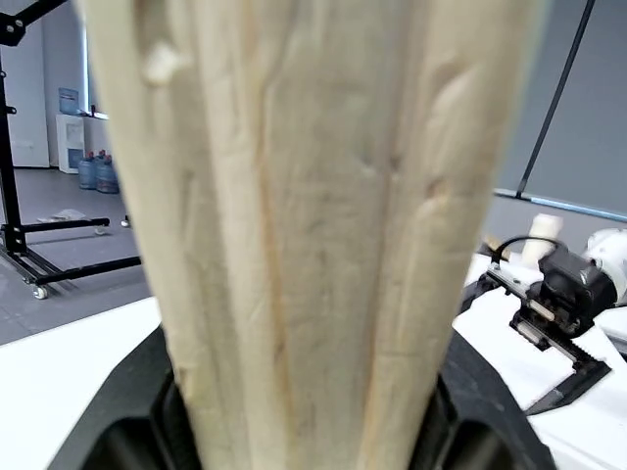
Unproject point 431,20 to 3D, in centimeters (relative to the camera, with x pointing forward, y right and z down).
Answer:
(3.6, 1.4, -2.9)

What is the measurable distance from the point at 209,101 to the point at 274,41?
0.011 meters

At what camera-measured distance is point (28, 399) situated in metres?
0.262

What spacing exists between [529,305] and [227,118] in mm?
322

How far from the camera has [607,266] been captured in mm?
249

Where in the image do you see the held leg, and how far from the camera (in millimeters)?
(303,224), 45 millimeters

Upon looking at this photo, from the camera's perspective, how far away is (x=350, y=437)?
0.061m

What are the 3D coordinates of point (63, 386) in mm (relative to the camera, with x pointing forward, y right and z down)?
(283, -239, 124)

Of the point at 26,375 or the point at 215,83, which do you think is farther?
the point at 26,375

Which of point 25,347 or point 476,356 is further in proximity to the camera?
point 25,347

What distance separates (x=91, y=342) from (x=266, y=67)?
414 millimetres

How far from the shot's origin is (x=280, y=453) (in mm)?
62

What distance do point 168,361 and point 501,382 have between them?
0.222 feet

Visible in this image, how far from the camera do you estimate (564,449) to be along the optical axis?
31.4 centimetres

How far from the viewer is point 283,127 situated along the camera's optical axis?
40 millimetres

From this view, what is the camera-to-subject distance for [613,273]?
246 mm

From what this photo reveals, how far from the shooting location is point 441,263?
47 millimetres

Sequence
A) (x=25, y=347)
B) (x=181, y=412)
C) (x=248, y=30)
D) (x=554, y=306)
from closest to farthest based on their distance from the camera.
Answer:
(x=248, y=30), (x=181, y=412), (x=554, y=306), (x=25, y=347)
